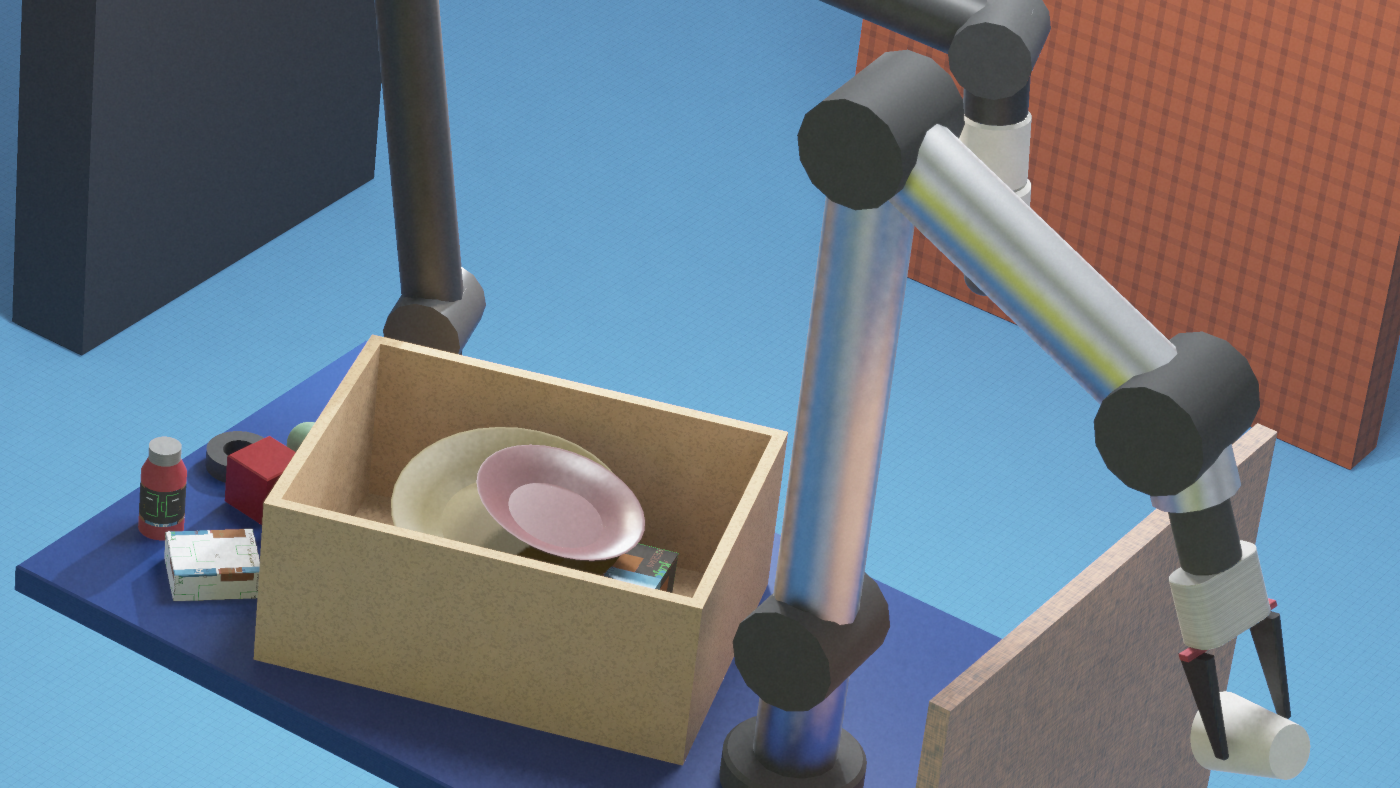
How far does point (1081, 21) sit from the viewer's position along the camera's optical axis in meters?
6.05

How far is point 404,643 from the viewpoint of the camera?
4369 millimetres

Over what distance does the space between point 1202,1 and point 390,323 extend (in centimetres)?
162.1

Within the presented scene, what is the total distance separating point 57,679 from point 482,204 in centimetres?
118.4

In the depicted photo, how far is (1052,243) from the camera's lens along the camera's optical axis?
3.95m

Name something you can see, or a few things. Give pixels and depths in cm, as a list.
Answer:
- cube (255,475): 457.8 cm
- plate (560,502): 445.4 cm

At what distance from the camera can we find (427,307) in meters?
4.63

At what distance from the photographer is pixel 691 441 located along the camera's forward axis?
4531 millimetres

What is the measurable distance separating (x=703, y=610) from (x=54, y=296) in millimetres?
1931

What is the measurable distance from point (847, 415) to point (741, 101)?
2.66 meters

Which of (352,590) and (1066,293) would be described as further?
(352,590)

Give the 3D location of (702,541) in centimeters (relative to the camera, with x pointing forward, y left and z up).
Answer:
(458.4, -0.2, -13.7)

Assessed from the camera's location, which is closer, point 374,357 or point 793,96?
point 374,357

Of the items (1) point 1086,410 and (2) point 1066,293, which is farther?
(1) point 1086,410

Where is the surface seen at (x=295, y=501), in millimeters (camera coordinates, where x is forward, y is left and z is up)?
(4391, 359, -95)

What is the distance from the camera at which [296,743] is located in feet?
17.80

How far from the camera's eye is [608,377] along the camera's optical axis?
611.0cm

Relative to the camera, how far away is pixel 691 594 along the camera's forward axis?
4.57 metres
